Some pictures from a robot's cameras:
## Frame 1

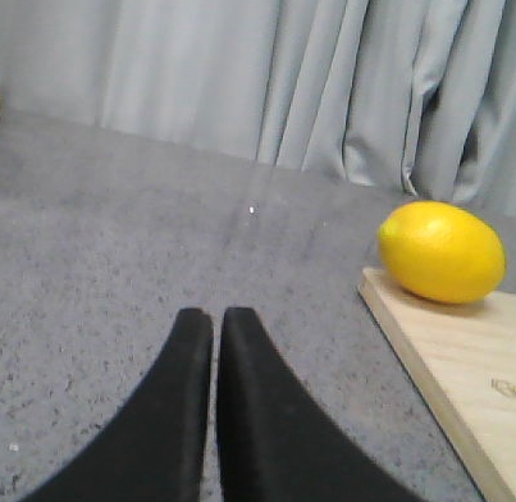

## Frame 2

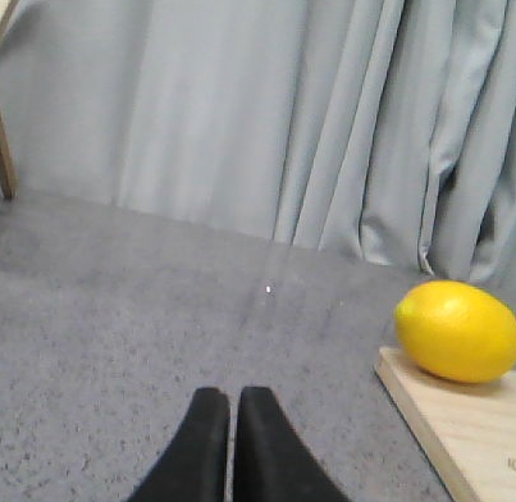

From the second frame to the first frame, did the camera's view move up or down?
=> down
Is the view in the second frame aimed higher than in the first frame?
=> yes
